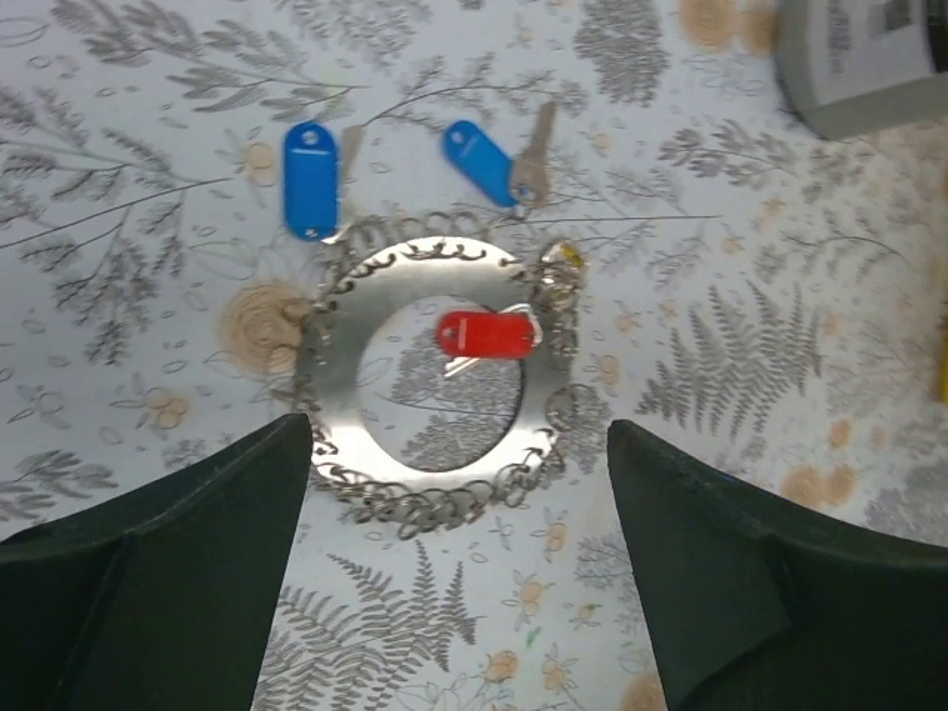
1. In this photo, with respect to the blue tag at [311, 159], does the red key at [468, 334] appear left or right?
right
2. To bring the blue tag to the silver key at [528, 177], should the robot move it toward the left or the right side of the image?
right
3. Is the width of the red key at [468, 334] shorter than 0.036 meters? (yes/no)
yes
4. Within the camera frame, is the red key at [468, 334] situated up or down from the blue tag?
down
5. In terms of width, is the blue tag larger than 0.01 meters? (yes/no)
yes
